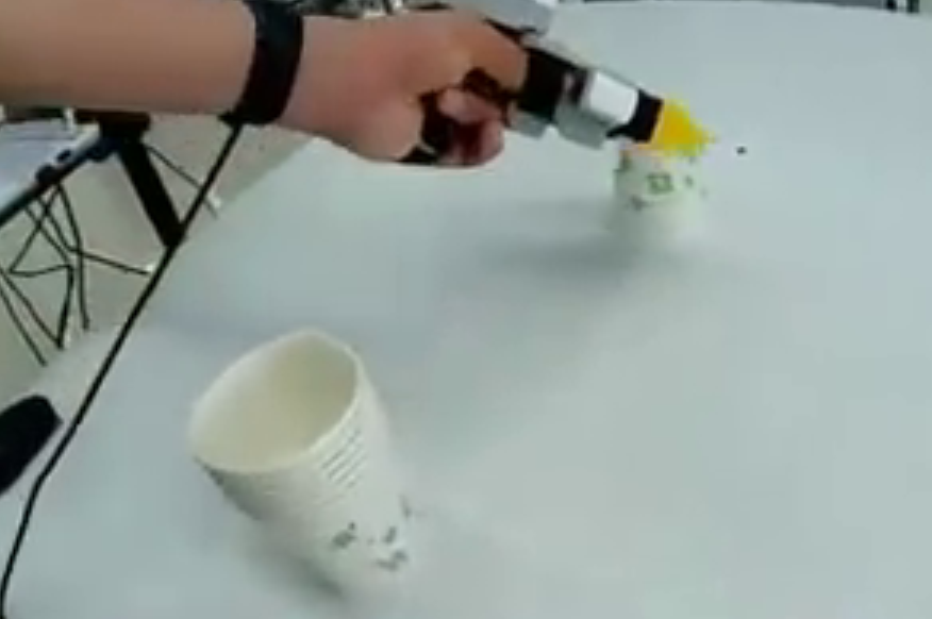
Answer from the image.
(1) The length of the white paper cup at (288, 432) is what? [centimetres] Roughly is fine.
Solution: 11 centimeters.
(2) How far into the scene is the white paper cup at (288, 432), counting from the camera? [centimetres] Roughly is fine.
Solution: 28 centimeters.
